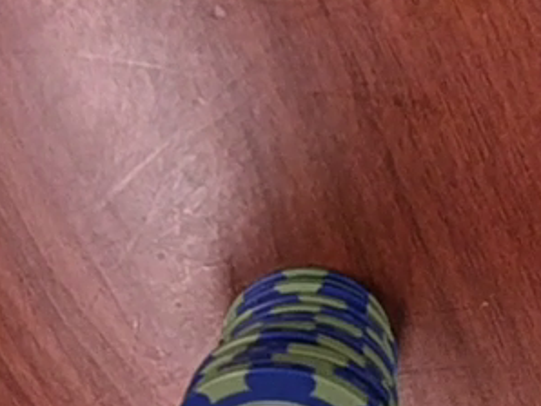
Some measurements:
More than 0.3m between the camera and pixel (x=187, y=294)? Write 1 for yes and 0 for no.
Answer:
0
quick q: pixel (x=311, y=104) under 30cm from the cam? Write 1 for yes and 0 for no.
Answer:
1
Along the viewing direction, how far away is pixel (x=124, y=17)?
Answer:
13.0cm.
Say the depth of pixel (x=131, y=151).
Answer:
13.7cm.
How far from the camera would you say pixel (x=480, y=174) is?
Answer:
12.7cm.
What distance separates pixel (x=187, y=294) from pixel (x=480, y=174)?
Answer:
7.2cm.
